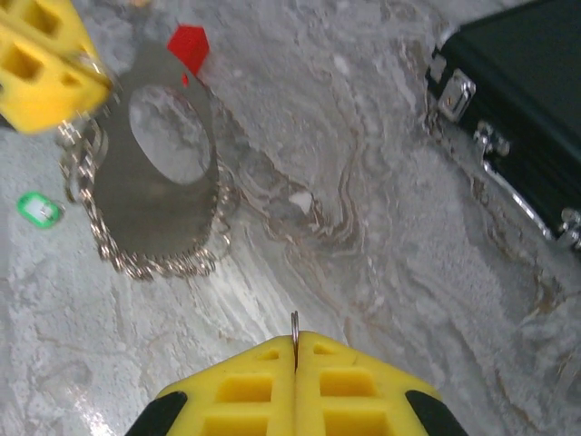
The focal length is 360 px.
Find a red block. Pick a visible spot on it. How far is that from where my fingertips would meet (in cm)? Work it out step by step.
Where the fingertips would meet: pixel (295, 352), depth ≈ 9.3 cm
Red block: pixel (188, 44), depth ≈ 37.1 cm
Ahead = object depth - fingertip depth = 37.1 - 9.3 = 27.8 cm
Right of the fingertips ≈ -11.0 cm
Down from the fingertips ≈ -21.8 cm
Total distance = sqrt(ahead^2 + right^2 + down^2) = sqrt(27.8^2 + (-11.0)^2 + (-21.8)^2) = 37.0 cm
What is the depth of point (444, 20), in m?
0.417
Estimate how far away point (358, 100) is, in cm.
36.1
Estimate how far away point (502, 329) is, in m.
0.249
